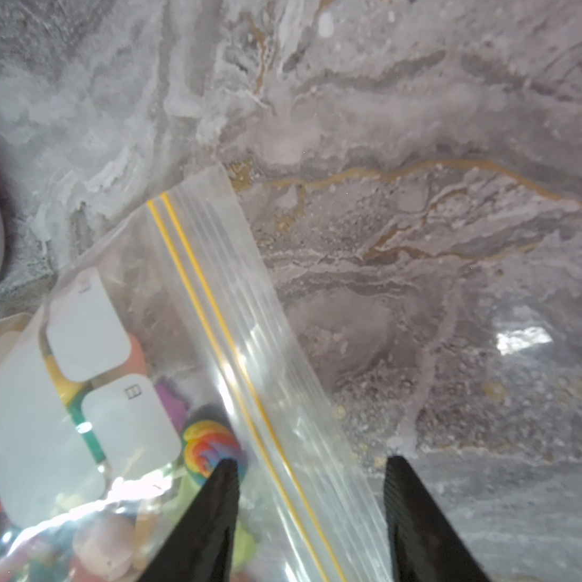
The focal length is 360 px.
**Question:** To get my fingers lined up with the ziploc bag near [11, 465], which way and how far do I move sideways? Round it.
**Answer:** 3 in to the left

